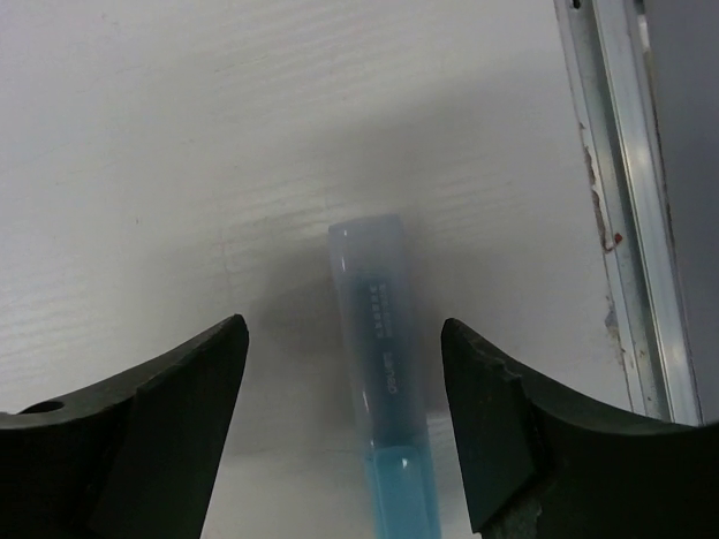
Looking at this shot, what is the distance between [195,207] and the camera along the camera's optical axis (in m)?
0.151

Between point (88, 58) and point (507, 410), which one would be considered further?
point (88, 58)

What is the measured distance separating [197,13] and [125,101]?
3.7cm

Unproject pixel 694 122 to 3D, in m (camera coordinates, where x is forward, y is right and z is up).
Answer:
(0.148, 0.111, 0.049)

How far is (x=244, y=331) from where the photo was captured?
147 millimetres

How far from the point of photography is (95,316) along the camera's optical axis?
15.8cm

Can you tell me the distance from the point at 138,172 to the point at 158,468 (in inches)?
4.01

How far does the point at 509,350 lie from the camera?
0.155 metres

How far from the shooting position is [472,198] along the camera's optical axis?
0.148 meters

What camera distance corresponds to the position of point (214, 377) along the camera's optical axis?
0.386ft

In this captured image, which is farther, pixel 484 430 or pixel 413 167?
pixel 413 167

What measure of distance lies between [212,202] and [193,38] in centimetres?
5.2

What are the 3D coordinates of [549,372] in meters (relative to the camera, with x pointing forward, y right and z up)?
(0.156, 0.066, -0.036)

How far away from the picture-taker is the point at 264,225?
0.497 feet

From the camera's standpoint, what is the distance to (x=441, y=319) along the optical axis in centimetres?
15.4

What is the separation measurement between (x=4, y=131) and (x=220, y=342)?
0.107m

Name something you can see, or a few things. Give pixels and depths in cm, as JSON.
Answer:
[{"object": "cap", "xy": [405, 502], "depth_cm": 15.2}, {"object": "blue pen", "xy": [377, 331], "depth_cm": 14.5}, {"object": "metal rail", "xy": [621, 168], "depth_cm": 15.1}]
